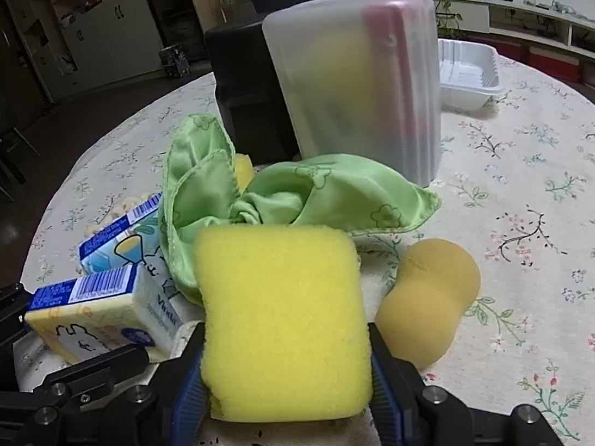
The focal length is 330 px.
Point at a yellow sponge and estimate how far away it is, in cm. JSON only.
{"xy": [288, 353], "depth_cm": 8.9}
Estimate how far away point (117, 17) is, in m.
2.267
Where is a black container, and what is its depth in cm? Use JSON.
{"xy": [267, 0], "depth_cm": 161.4}
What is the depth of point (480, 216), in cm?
18.1
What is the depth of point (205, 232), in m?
0.107
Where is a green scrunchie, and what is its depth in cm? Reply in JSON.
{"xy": [352, 194], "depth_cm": 12.7}
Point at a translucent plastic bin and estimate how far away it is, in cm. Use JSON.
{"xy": [354, 61], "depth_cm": 16.1}
